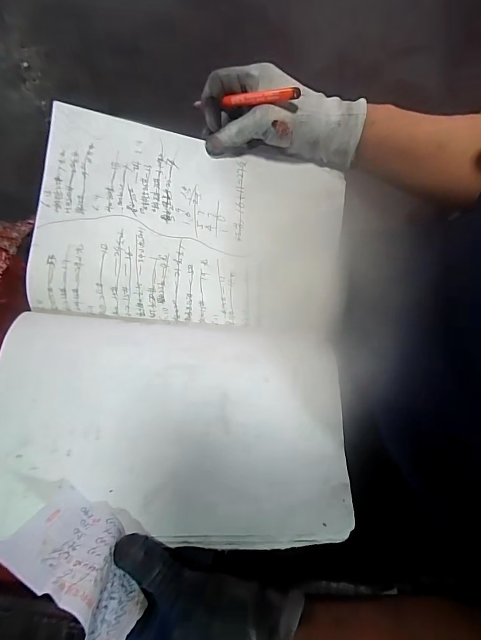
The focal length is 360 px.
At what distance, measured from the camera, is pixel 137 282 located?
34.9 cm

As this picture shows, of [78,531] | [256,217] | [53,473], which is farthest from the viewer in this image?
[256,217]

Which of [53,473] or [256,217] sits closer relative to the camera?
[53,473]

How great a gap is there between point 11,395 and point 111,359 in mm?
79

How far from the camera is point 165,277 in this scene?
0.35m

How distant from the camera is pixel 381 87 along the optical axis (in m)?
0.97

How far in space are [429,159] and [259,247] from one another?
18.0 centimetres

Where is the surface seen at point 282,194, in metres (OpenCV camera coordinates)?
(0.044, -0.130, 0.374)

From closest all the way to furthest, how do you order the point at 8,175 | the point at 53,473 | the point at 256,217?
1. the point at 53,473
2. the point at 256,217
3. the point at 8,175

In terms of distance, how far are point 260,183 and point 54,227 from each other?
20.4 cm

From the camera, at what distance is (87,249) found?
34.5 cm

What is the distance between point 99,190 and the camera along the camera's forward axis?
35.2 centimetres

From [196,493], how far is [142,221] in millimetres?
253

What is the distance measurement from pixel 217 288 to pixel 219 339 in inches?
2.19

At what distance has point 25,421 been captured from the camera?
0.28 m

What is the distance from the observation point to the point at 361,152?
1.141 feet

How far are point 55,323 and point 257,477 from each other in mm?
224

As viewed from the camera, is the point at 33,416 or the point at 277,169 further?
the point at 277,169

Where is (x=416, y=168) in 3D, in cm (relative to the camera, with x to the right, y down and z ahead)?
(17.1, -14.6, 34.3)

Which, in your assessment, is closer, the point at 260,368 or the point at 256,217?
the point at 260,368

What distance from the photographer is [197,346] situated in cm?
32.8

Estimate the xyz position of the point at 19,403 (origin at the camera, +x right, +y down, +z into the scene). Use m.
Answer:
(-0.176, 0.067, 0.287)

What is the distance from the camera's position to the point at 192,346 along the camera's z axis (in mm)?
327
